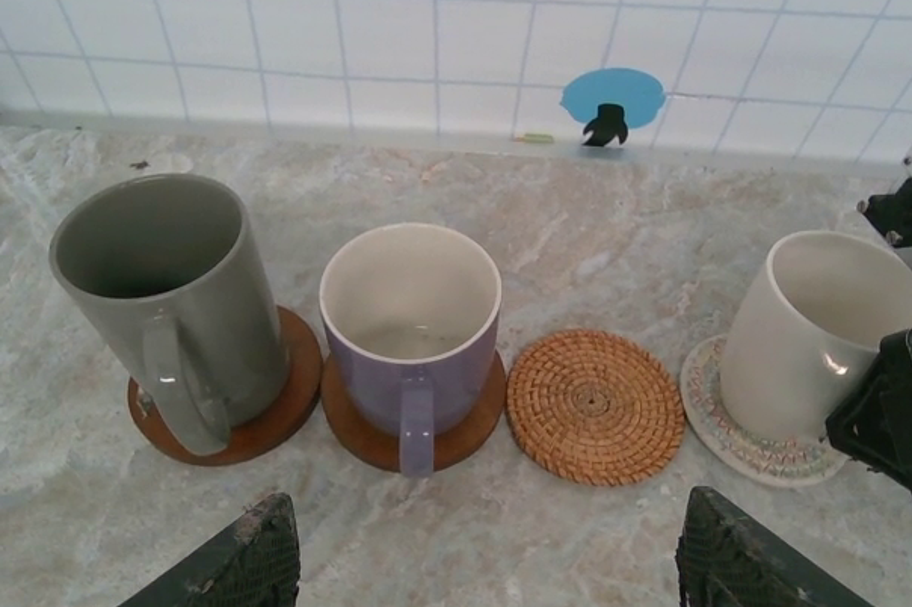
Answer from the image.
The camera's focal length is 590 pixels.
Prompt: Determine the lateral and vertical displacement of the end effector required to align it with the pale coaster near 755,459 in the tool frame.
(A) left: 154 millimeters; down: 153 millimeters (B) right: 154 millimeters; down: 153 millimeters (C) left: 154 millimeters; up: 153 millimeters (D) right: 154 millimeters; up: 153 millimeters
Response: B

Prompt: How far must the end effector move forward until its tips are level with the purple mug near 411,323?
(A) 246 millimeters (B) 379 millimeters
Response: A

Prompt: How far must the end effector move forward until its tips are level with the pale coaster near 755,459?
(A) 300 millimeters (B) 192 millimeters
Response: B

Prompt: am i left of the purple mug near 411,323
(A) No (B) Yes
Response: A

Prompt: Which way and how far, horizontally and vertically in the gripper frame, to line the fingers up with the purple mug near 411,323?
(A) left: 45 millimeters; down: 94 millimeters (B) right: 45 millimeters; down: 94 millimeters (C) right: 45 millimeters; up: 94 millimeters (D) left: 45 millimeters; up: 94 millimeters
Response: A

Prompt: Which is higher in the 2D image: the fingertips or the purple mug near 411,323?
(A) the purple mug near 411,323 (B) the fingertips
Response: A

